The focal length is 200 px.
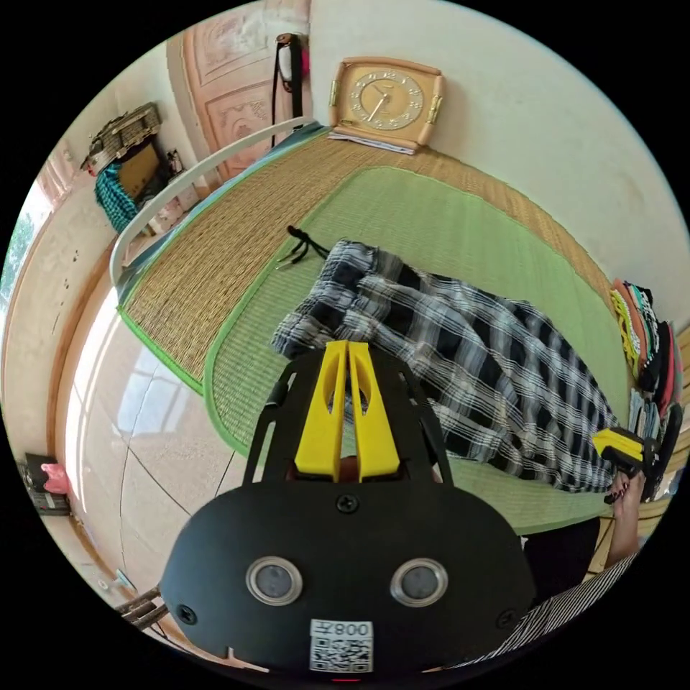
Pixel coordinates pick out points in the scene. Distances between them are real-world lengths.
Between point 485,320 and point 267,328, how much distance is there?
37.2cm

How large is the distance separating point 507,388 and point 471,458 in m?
0.127

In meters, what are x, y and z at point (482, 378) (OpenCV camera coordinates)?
(0.205, 0.039, 0.268)

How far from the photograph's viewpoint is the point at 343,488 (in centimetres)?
5.1

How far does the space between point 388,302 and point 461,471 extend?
0.911 feet

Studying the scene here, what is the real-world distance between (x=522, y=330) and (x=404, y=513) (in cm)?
42.5

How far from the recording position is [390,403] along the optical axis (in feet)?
0.276

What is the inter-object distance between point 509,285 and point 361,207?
0.388m

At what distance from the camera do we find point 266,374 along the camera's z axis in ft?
0.904

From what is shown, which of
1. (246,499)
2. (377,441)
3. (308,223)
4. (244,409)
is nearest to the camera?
(246,499)

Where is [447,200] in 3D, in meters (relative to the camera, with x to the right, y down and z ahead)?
(0.283, -0.432, 0.441)

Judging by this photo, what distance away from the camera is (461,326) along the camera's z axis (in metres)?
0.286

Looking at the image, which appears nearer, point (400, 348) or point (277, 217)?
point (400, 348)

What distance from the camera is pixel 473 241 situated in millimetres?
392

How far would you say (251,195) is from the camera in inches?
16.53

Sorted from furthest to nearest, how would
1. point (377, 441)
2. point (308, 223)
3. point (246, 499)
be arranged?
point (308, 223) > point (377, 441) > point (246, 499)

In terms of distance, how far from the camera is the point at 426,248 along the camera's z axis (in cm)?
37.3

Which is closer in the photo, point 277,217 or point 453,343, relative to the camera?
point 453,343

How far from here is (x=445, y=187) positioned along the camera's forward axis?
46.5 centimetres

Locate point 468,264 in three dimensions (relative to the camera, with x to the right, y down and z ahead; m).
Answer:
(0.260, -0.188, 0.367)

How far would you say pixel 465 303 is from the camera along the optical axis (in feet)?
1.041

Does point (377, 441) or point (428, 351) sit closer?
point (377, 441)

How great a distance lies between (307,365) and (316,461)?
5.1 centimetres
